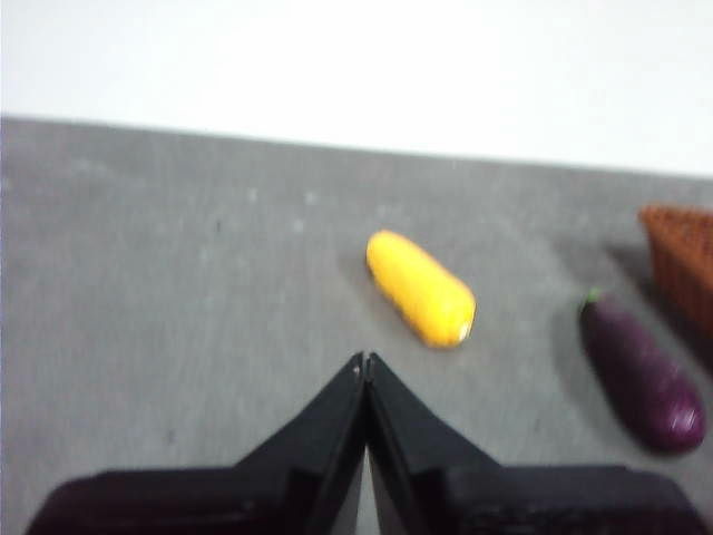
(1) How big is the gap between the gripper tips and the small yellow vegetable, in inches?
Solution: 9.7
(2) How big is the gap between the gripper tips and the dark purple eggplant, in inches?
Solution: 10.5
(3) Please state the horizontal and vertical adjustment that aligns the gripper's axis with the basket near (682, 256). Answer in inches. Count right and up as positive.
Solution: [10.8, -2.9]
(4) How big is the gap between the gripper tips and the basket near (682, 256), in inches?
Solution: 16.3
